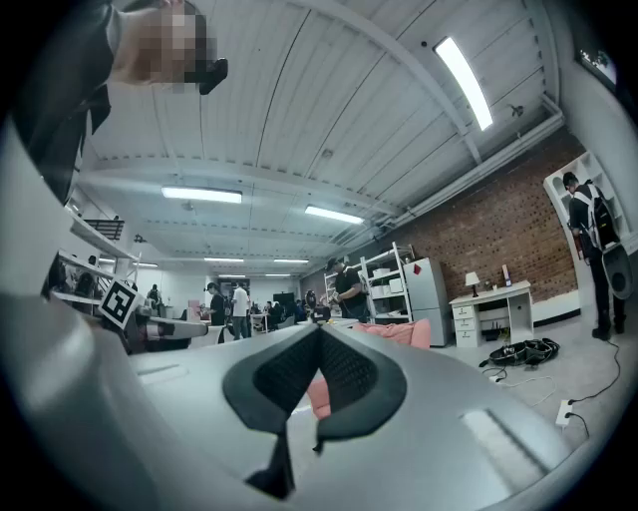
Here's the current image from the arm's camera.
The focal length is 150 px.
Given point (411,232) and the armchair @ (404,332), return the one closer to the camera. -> The armchair @ (404,332)
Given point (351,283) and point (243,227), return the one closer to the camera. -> Point (351,283)
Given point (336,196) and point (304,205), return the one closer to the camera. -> Point (336,196)
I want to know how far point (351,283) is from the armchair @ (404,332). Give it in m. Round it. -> 1.2 m
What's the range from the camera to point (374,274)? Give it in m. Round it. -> 3.2 m
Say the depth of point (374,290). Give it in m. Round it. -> 3.2 m
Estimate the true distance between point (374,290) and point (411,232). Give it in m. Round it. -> 1.5 m
